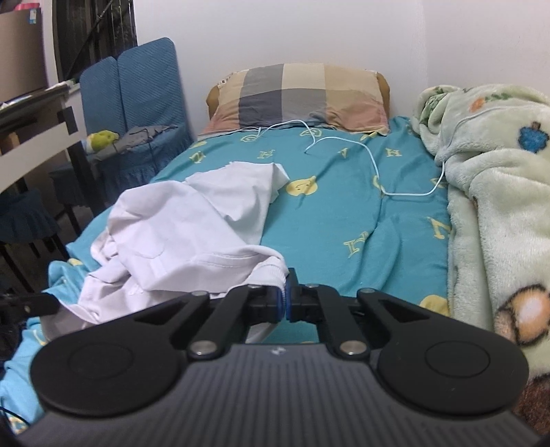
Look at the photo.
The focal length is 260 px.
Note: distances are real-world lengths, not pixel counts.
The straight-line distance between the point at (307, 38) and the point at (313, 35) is 3.6 centimetres.
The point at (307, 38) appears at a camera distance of 101.4 centimetres.
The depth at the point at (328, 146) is 69.6 centimetres.
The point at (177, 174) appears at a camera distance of 63.7 centimetres.
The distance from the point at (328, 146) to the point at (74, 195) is 124.1 centimetres.
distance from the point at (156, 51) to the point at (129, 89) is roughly 26.5 centimetres
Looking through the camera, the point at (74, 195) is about 100.3 centimetres away.
